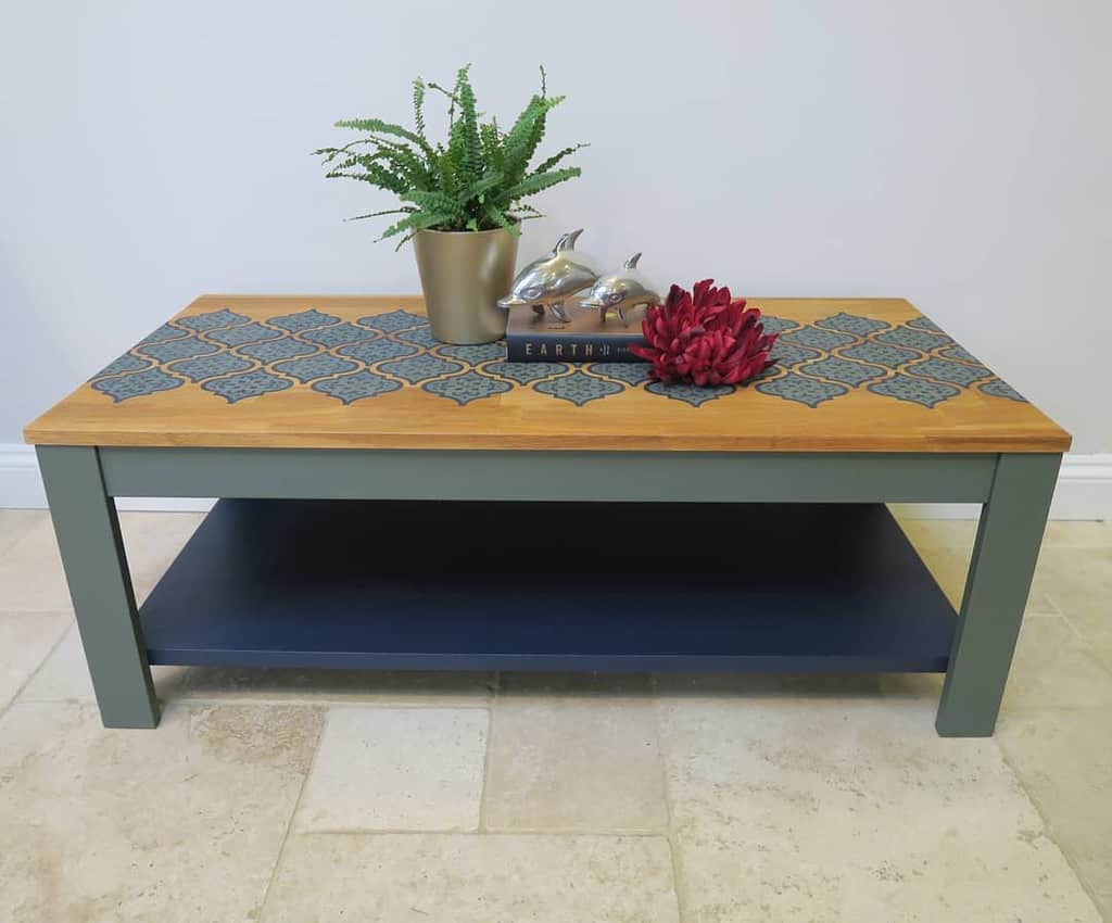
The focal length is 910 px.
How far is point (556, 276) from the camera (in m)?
1.305
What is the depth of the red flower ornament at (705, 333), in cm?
121.4
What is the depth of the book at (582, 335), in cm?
129.7
